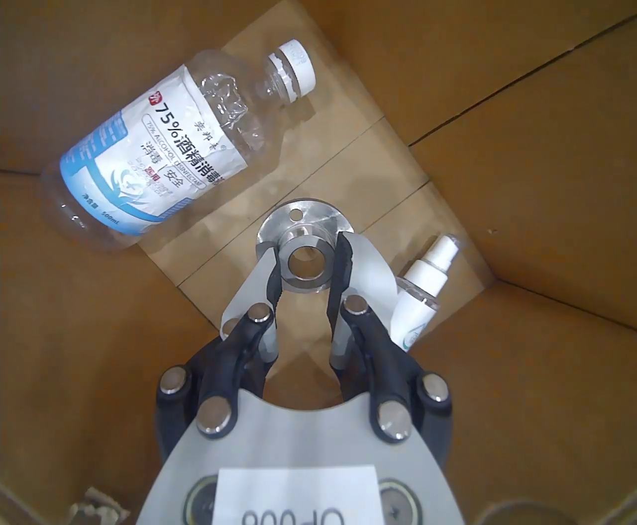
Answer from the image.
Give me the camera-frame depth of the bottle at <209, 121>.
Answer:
about 4.9 inches
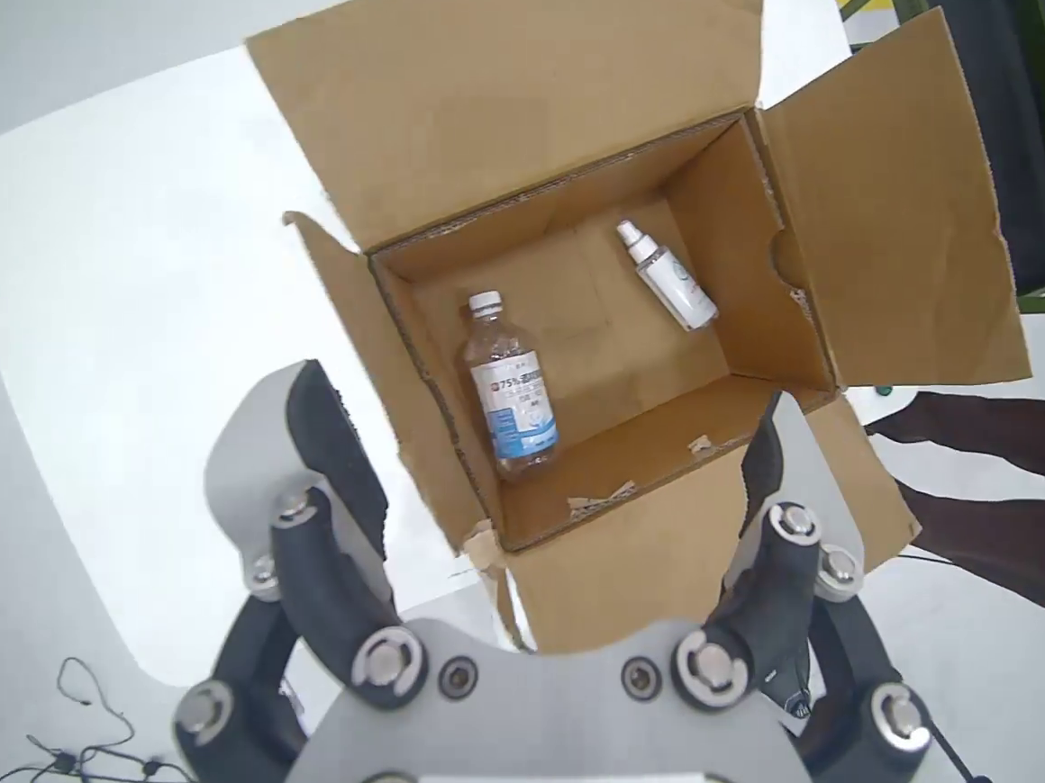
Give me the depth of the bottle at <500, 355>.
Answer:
about 15.4 inches
